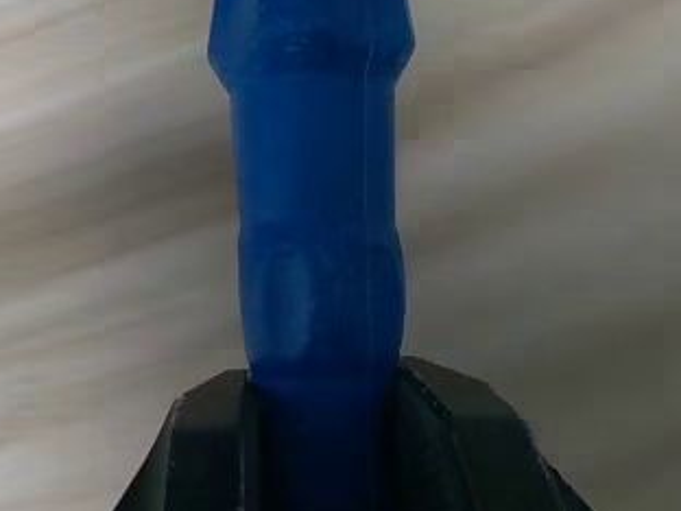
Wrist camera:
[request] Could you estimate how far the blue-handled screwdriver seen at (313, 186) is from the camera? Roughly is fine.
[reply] Approximately 9 cm.
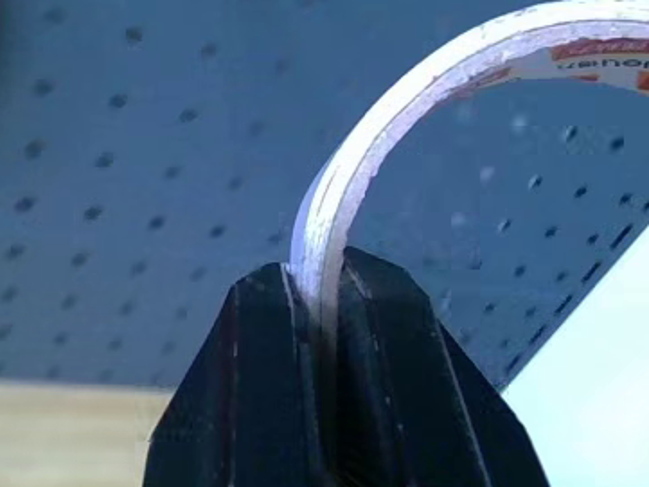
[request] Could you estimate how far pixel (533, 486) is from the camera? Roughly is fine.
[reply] Approximately 6 cm.
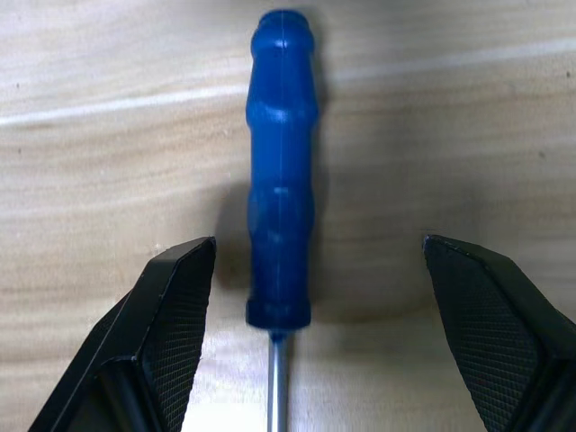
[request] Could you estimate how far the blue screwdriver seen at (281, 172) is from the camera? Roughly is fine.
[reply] Approximately 10 cm.
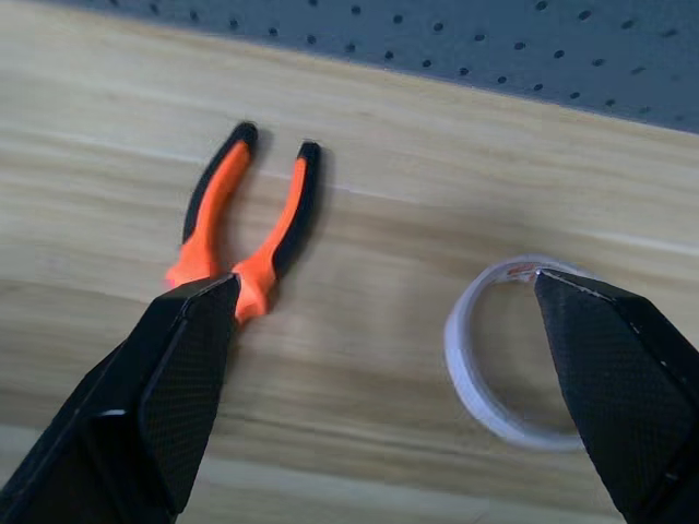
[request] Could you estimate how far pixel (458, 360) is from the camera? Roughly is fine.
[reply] Approximately 18 cm.
